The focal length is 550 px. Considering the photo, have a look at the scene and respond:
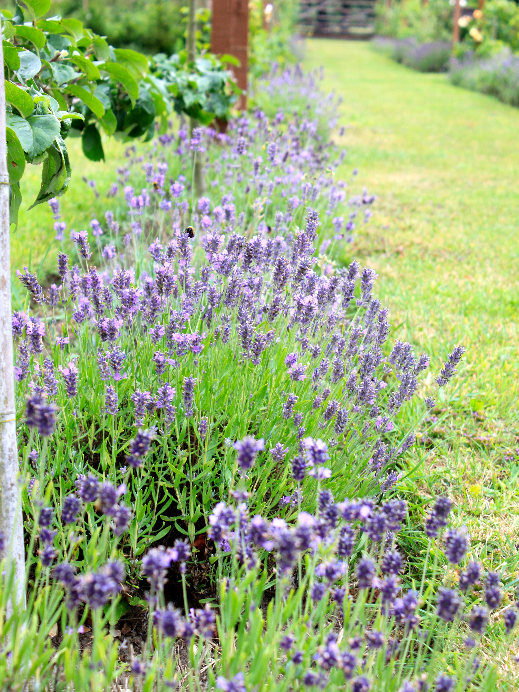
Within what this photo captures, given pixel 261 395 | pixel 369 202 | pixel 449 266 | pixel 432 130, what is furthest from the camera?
pixel 432 130

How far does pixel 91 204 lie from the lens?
4.27 metres

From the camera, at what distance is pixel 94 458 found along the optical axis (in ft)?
5.82

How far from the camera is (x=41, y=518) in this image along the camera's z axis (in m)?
1.07

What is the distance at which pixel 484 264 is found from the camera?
13.8 ft

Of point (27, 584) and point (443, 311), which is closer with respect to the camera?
point (27, 584)

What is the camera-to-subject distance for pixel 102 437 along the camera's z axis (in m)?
1.73

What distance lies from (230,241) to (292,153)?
233 cm

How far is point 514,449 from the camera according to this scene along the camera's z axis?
230 centimetres

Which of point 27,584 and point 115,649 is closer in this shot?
point 115,649

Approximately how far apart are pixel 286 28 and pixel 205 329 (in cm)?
1832

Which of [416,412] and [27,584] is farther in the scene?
[416,412]

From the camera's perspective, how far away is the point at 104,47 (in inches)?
91.6

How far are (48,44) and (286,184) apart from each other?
184 cm

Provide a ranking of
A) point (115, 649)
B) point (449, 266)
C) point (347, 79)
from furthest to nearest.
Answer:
point (347, 79) > point (449, 266) > point (115, 649)

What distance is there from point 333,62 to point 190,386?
22623 mm

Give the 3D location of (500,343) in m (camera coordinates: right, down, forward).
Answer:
(1.33, -0.01, 3.06)

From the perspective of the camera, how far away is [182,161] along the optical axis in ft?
13.6

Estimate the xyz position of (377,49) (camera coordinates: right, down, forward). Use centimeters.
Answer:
(582, -1462, 2733)

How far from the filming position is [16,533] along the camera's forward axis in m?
1.16

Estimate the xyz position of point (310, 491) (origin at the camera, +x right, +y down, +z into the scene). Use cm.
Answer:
(15, 44, 167)

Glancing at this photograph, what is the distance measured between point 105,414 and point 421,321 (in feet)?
6.95

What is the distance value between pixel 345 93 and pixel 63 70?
12.5 meters
